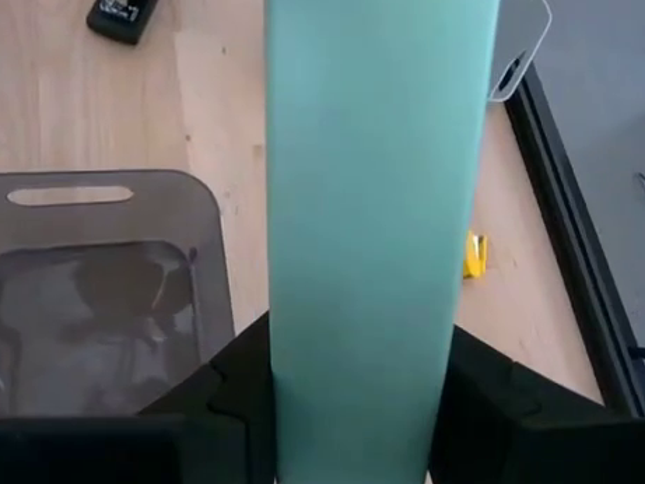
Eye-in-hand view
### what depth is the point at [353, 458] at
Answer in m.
Around 0.080 m.

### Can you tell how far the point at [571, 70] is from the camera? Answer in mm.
Approximately 1993 mm.

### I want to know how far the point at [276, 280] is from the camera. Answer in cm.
Its depth is about 6.7 cm.

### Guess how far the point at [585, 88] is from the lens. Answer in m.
Estimated at 1.984 m.

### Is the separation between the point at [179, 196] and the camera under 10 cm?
no

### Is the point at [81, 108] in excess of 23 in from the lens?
no

